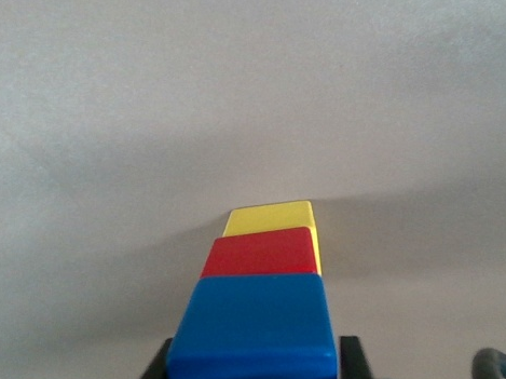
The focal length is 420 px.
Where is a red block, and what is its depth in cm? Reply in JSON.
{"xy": [261, 254], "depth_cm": 18.4}
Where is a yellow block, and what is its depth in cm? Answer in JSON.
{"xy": [271, 217], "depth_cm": 23.6}
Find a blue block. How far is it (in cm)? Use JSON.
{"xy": [253, 359], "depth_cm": 12.0}
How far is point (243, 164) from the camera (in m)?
0.25
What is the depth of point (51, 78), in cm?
23.5
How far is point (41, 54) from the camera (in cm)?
23.1
